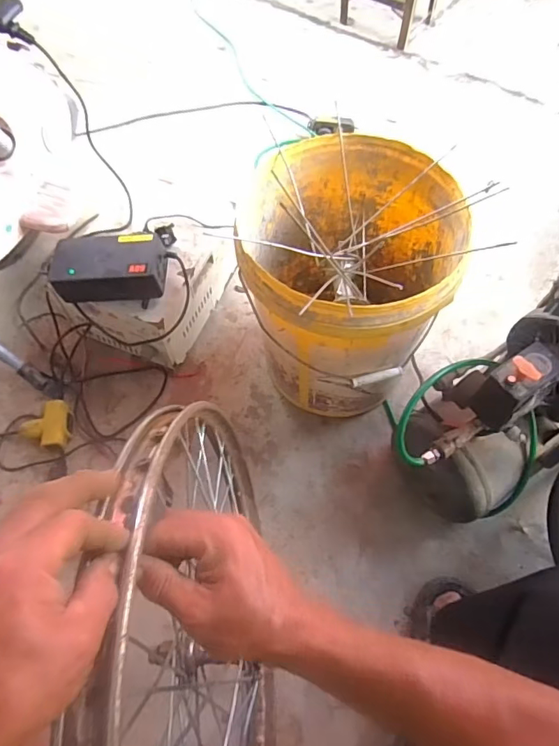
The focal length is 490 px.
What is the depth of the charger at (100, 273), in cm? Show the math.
Edge pixels: (48, 270), (167, 266)
Physical size ~ 19.2 cm
Apparent size = sqrt((167 - 48)**2 + (270 - 266)**2) = 119 px
Distance from the camera = focal length * physical size / apparent size = 490 * 19.2 / 119 = 79.1 cm
